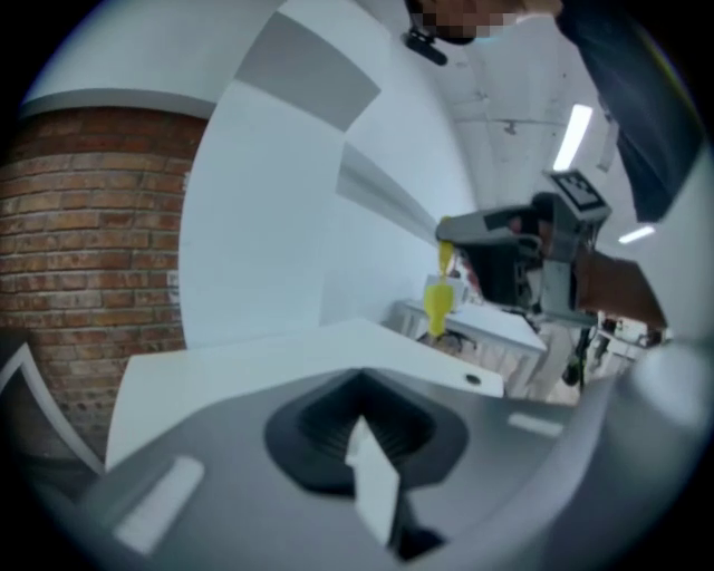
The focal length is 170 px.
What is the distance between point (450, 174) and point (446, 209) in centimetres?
38.3

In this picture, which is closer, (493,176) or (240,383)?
(240,383)

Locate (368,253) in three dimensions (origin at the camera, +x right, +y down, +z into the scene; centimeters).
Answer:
(5.9, -18.4, 95.0)

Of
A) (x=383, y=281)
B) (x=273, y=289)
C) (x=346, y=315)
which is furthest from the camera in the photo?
(x=383, y=281)

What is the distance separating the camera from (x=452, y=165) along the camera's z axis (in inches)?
56.26

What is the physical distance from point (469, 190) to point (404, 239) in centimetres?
221.1

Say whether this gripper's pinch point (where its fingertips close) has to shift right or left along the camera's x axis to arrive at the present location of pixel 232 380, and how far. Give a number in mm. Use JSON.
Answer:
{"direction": "left", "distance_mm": 249}

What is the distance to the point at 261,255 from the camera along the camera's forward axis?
388 mm

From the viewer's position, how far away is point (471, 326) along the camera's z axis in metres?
0.865

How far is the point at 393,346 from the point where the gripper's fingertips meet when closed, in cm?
42.6

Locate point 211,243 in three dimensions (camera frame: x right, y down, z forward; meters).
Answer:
(-0.323, -0.093, 0.296)

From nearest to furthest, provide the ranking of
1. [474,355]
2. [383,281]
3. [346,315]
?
[346,315], [383,281], [474,355]

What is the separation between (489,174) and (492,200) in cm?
116.8

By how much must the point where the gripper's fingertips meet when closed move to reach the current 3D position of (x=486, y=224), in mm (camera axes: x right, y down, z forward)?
(116, -113, 24)

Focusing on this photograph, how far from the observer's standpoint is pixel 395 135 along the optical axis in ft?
2.204

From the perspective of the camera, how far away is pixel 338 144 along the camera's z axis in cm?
45.3

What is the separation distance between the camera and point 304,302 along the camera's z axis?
511 millimetres

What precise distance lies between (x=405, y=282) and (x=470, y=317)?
57.8cm

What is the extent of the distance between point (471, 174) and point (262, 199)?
3.442 metres

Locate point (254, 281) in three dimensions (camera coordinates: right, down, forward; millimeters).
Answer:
(-262, -11, 389)

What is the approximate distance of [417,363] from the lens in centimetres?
42.0

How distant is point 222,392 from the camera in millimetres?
222

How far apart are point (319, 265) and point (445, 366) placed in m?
0.477

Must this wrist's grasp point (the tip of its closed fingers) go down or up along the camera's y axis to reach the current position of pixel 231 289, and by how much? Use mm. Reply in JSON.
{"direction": "up", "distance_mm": 45}

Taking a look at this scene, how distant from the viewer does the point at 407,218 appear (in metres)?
1.194

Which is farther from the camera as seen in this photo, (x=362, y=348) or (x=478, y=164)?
(x=478, y=164)

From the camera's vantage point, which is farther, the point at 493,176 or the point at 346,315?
the point at 493,176
